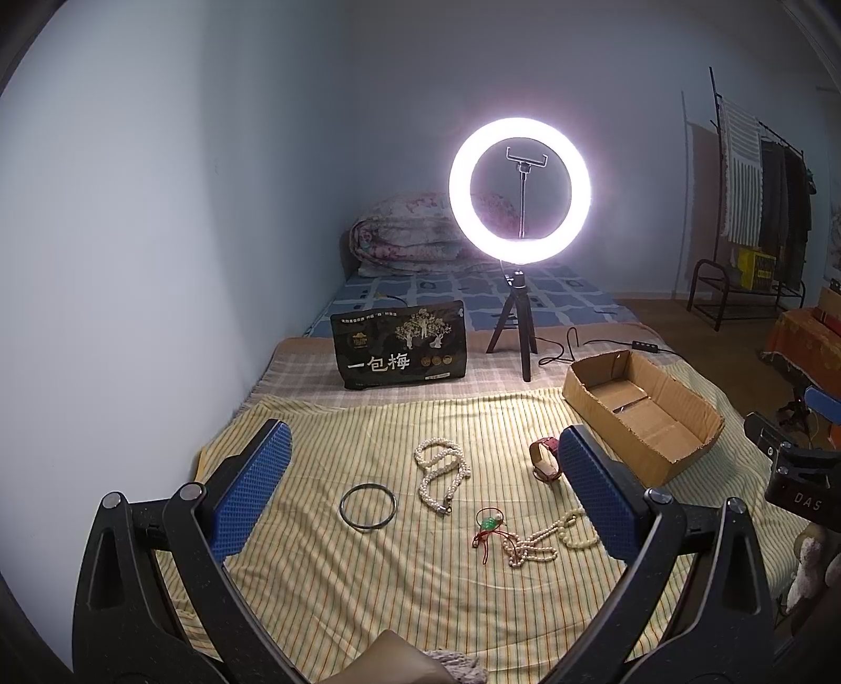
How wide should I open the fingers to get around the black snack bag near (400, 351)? Around 145 mm.
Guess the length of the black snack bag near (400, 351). Around 240 mm.
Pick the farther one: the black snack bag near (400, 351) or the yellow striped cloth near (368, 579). The black snack bag.
